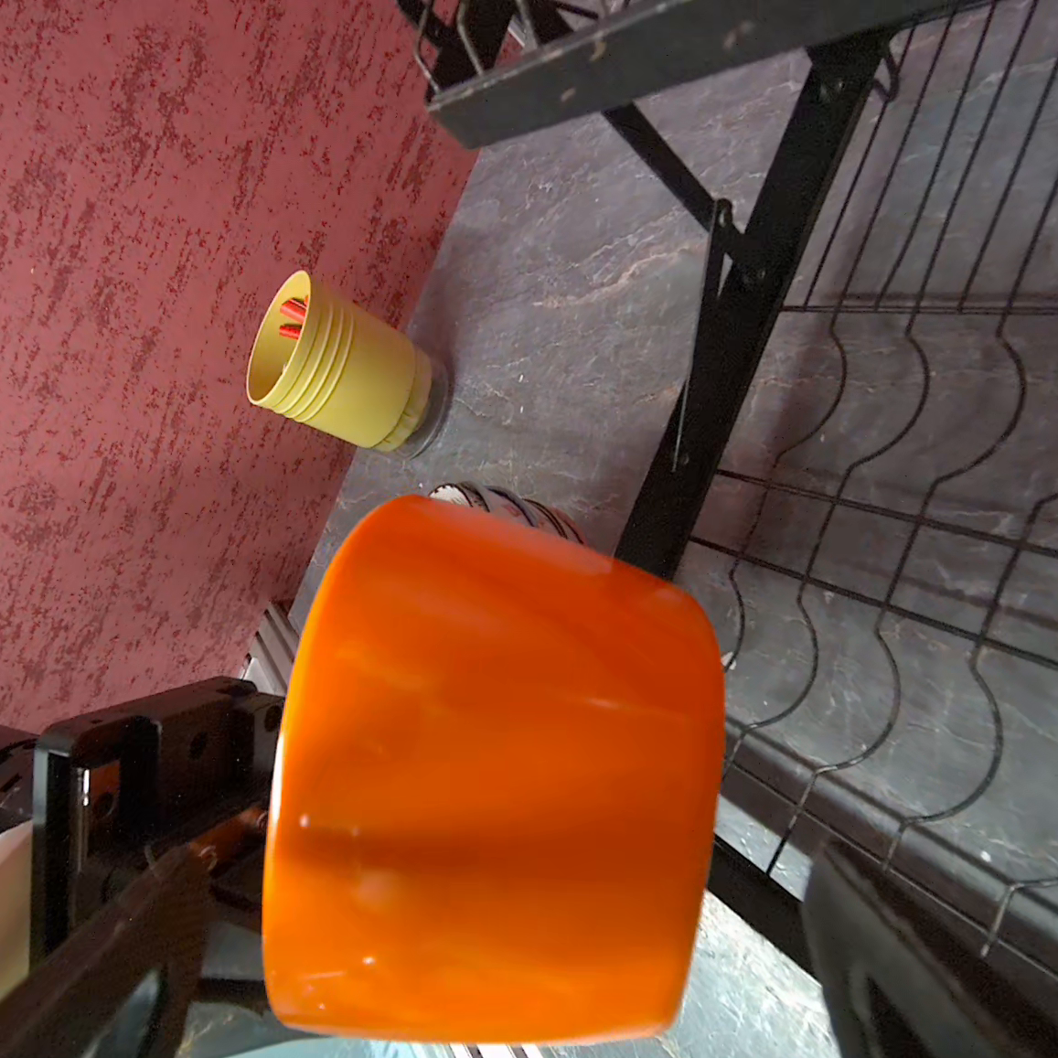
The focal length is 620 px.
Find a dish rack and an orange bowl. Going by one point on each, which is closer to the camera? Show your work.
Dish rack: at (1011, 505), depth ≈ 24.5 cm
Orange bowl: at (493, 797), depth ≈ 10.5 cm
Depths: 10.5 < 24.5
Closer to the camera: orange bowl
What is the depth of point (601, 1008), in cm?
11.1
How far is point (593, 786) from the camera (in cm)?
10.7
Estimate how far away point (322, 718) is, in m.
0.105
